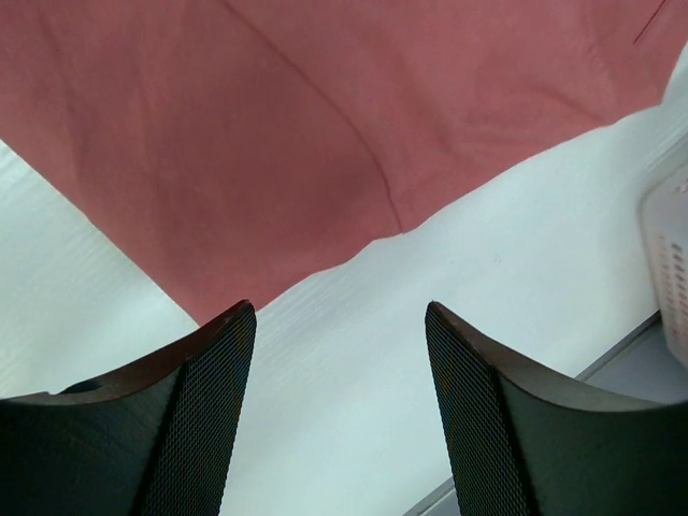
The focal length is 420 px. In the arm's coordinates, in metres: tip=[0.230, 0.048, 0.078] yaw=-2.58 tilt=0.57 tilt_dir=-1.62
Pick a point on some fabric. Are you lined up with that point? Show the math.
Fabric: pixel (242, 140)
Spot straight below the gripper: (294, 244)
Offset right in the image ~ -0.021 m
Offset up in the image ~ 0.050 m
Image right, in the arm's axes = (cos(yaw), sin(yaw)) = (cos(-2.58), sin(-2.58)) = (-0.846, -0.533)
Image up, in the arm's axes = (-sin(yaw), cos(yaw)) = (0.533, -0.846)
Move = offset right * image right + offset up * image up = -0.021 * (-0.846, -0.533) + 0.050 * (0.533, -0.846) = (0.044, -0.031) m
Goal = tip + move = (0.230, 0.048) + (0.044, -0.031) = (0.274, 0.017) m
Length of the move = sqrt(0.044**2 + (-0.031)**2) = 0.054 m
Lined up (within 0.02 m)? 0.054 >= 0.02, so no
